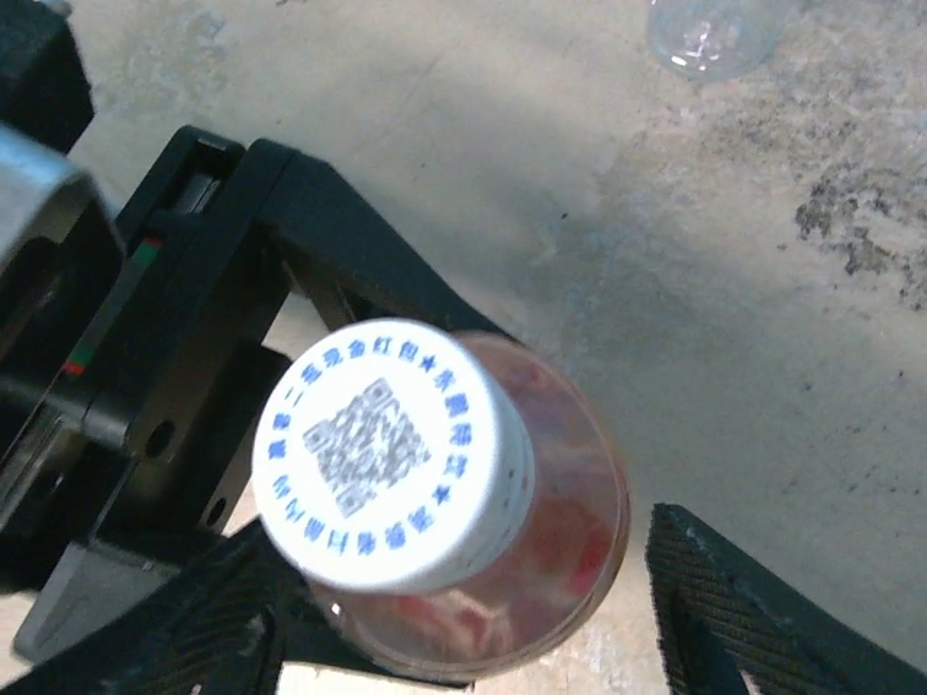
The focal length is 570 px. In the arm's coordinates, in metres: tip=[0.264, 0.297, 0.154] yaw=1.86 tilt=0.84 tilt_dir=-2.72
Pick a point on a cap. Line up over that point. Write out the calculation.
Cap: at (391, 452)
Where the gripper would land: (472, 537)
Error right in the picture ≈ -0.003 m
Error up in the picture ≈ 0.008 m
Picture right, in the arm's axes = (cos(yaw), sin(yaw)) = (cos(1.86), sin(1.86)) = (-0.285, 0.958)
Picture up, in the arm's axes = (-sin(yaw), cos(yaw)) = (-0.958, -0.285)
Move = error right × picture right + error up × picture up = -0.003 × (-0.285, 0.958) + 0.008 × (-0.958, -0.285) = (-0.007, -0.005) m
Target = tip + move = (0.264, 0.297) + (-0.007, -0.005) = (0.257, 0.292) m
Length of the move = √((-0.007)² + (-0.005)²) = 0.009 m
Lined up to begin with (within 0.02 m)? 0.009 < 0.02, so yes
